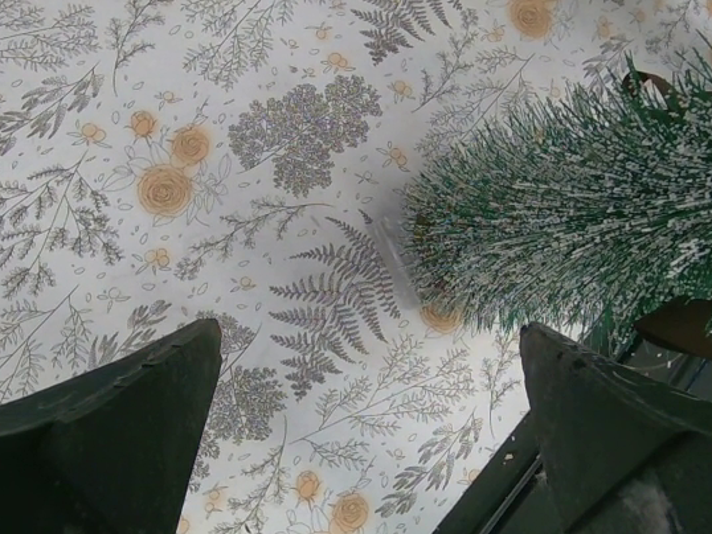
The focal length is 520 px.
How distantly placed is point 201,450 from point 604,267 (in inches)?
12.19

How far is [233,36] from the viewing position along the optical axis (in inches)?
16.72

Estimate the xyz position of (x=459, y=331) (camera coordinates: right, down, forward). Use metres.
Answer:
(0.086, 0.053, 0.425)

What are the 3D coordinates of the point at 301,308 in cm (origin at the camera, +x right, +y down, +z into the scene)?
(-4.2, 3.3, 40.5)

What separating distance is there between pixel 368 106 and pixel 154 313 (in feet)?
0.787

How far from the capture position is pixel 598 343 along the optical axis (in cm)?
43.5

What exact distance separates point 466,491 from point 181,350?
35.7 centimetres

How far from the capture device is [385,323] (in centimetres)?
41.5

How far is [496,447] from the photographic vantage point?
41.8 centimetres

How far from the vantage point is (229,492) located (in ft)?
1.243

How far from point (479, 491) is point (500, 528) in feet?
0.111

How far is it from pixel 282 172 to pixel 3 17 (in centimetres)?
23.7

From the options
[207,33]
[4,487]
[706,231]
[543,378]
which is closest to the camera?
[4,487]

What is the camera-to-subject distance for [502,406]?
423 mm

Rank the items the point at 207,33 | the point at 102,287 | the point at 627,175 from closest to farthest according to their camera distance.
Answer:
the point at 627,175, the point at 102,287, the point at 207,33

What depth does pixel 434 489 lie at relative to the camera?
0.404 m

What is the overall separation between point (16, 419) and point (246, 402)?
324 mm

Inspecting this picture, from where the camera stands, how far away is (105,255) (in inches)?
15.18

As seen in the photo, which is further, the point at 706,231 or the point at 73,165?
the point at 73,165

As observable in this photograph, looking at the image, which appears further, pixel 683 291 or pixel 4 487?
pixel 683 291

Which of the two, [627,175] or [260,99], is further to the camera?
[260,99]

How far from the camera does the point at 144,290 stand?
1.271 feet

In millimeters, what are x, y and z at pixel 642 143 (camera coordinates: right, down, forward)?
(102, -44, 179)
